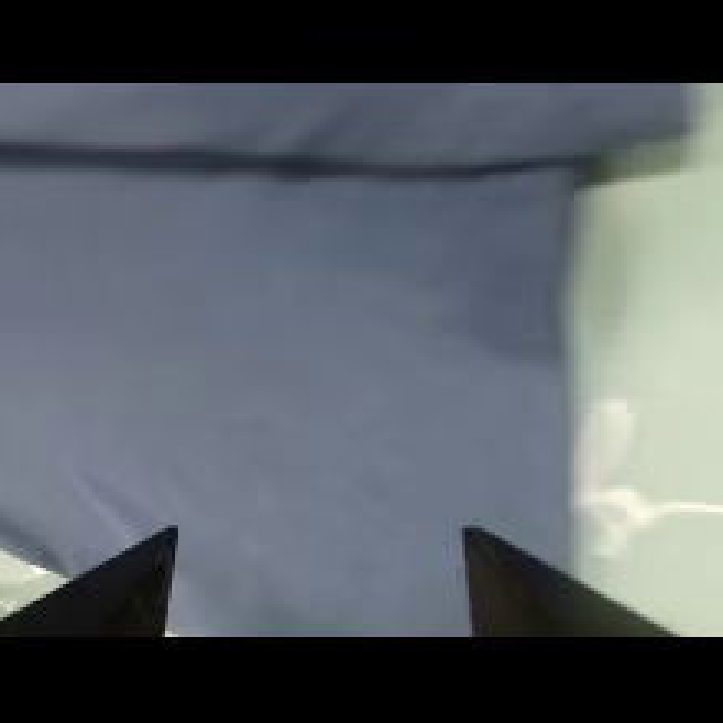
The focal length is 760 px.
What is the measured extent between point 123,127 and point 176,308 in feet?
0.209

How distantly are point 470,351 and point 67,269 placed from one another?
0.562 feet

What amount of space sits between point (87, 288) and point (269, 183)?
0.345 feet

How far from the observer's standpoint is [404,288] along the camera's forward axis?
0.732ft

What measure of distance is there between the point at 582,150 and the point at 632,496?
0.092 metres

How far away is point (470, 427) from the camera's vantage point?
0.228m

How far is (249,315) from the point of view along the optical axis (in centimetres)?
25.8

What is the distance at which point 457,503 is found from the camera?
0.241 meters

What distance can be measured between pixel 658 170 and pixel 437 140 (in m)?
0.054

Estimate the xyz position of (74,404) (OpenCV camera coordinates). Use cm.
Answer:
(-12.7, 1.9, 32.8)

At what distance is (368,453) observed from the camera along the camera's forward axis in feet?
0.827

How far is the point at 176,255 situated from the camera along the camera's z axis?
0.265 metres

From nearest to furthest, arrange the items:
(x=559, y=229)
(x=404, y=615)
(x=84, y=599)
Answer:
(x=84, y=599)
(x=559, y=229)
(x=404, y=615)

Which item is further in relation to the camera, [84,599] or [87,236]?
[87,236]

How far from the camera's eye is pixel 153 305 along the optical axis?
280 mm

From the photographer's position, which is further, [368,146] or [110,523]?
[110,523]

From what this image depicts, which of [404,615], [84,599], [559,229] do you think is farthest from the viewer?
[404,615]

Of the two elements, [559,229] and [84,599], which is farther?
[559,229]

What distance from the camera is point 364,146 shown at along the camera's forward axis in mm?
213

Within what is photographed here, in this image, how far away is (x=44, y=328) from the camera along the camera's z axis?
12.57 inches

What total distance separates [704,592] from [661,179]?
11.0 cm

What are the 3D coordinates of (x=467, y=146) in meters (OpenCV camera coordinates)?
(0.027, -0.055, 0.198)

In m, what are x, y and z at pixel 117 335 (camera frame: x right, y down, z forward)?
(-0.097, -0.011, 0.297)
